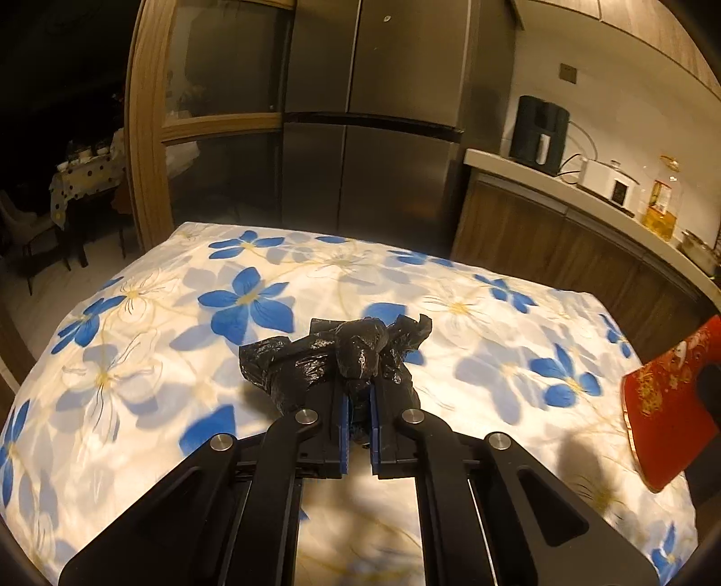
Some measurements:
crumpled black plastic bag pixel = (356, 356)
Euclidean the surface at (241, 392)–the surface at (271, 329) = 66 millimetres
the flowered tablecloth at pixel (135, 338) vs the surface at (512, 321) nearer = The flowered tablecloth at pixel (135, 338)
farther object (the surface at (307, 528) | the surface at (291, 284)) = The surface at (291, 284)
